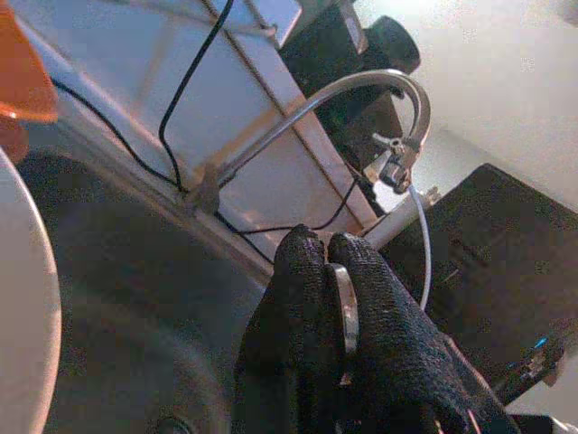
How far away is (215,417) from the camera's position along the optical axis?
539mm

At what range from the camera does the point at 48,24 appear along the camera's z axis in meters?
0.354

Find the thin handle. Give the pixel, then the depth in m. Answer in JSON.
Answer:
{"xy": [343, 308], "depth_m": 0.064}

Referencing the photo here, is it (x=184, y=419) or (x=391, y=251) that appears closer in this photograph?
(x=184, y=419)

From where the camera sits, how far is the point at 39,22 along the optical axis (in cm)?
35.0

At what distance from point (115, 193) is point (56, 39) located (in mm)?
162

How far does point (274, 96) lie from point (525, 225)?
42.7 cm

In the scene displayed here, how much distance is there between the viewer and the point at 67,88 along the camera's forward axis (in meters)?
0.388

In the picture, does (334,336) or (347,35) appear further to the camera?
(347,35)

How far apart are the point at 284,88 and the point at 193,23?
13.9 centimetres

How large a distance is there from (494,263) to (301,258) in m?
0.575

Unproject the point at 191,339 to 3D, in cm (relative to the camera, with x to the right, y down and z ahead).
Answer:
(-15.5, 18.6, 56.6)

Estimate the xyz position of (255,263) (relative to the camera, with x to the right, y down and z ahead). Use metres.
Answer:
(-0.062, 0.074, 0.614)

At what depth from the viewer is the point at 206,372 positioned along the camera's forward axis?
571 millimetres

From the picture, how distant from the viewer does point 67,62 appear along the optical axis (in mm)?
381

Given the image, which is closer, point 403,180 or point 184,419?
point 403,180

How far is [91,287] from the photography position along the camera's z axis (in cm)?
44.1

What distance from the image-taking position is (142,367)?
498mm
